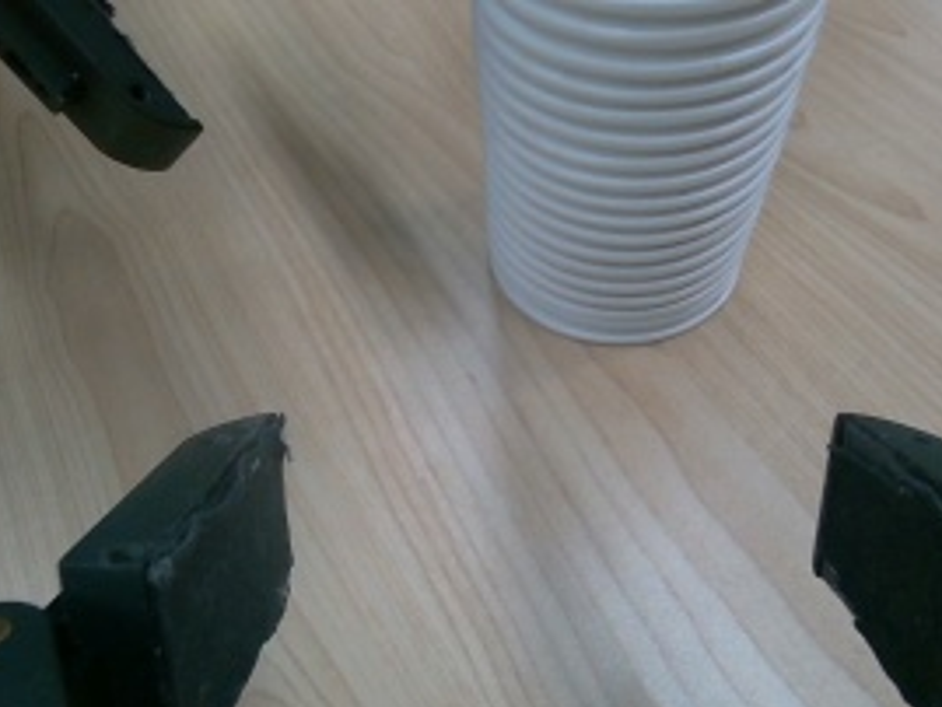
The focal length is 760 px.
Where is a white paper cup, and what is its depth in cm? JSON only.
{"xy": [635, 89], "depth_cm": 13.9}
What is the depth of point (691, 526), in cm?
17.7
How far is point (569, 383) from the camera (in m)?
0.200
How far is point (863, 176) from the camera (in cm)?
23.4
